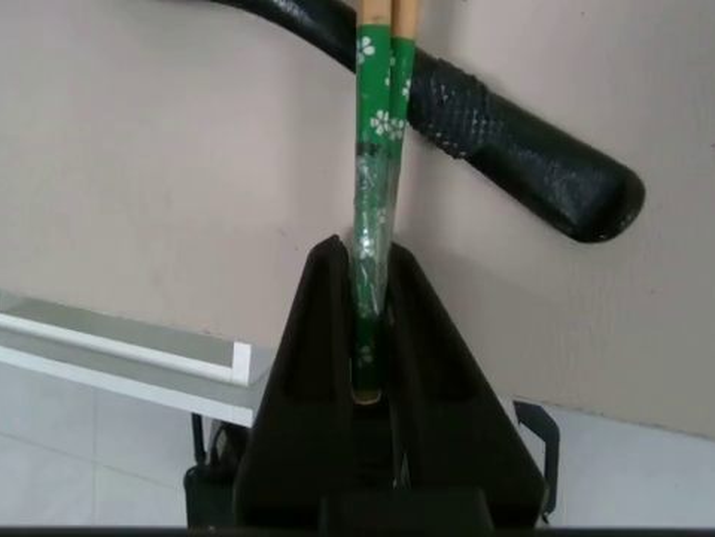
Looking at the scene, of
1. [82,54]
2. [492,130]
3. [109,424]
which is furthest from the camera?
[109,424]

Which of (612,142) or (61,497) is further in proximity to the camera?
(61,497)

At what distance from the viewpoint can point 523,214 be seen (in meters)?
0.123

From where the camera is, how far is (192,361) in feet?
1.548

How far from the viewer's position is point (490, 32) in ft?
0.387

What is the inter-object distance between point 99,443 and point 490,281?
134.9cm

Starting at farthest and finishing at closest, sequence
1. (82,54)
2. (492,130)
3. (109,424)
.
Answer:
(109,424)
(82,54)
(492,130)

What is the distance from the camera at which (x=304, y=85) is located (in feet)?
0.417

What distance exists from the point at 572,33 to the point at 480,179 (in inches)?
1.52

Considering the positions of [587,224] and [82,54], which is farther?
[82,54]

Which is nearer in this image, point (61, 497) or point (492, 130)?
point (492, 130)

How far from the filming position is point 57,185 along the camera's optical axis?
0.476 ft

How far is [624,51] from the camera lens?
0.114m

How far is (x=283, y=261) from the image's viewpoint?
136mm

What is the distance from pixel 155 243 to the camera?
0.142 m

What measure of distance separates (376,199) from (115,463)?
1.358 metres

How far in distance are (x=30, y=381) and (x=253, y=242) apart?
1.371 m

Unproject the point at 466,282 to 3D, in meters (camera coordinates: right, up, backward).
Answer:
(0.028, -0.004, -0.129)

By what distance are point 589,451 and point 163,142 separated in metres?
0.902

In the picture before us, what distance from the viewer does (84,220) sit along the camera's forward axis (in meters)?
0.146

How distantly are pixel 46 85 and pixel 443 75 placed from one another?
11.8 centimetres

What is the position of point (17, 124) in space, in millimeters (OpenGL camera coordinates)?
(-107, 45, -144)

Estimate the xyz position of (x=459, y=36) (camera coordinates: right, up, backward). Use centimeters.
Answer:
(2.5, 5.6, -11.9)
